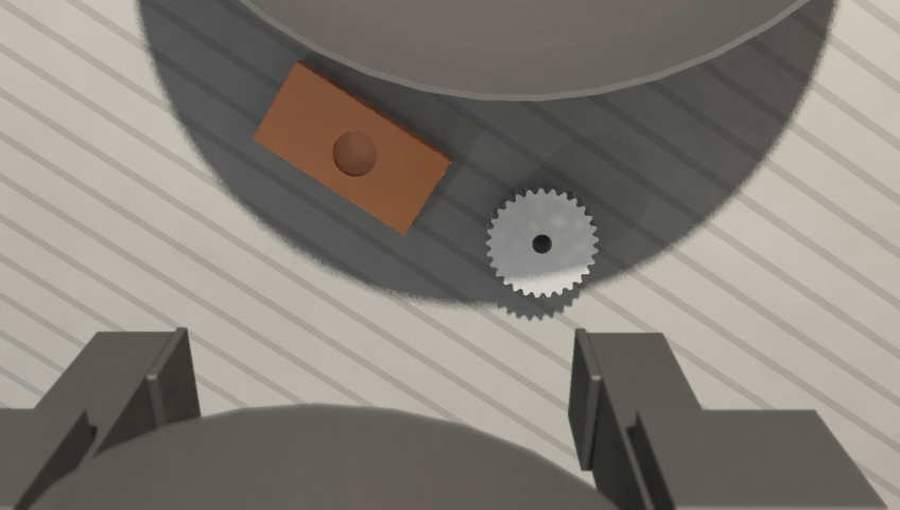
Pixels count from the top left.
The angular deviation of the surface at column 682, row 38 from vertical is 24°.
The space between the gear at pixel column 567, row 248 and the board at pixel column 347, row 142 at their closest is 2.3 cm.
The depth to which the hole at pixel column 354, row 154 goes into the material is 0.4 cm.
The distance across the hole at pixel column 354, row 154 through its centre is 1.6 cm.
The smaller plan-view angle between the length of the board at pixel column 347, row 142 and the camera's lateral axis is 33°.
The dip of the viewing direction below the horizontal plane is 75°.
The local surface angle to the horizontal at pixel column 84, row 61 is 0°.
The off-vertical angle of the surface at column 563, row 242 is 90°.
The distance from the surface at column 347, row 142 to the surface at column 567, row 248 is 8.9 cm.
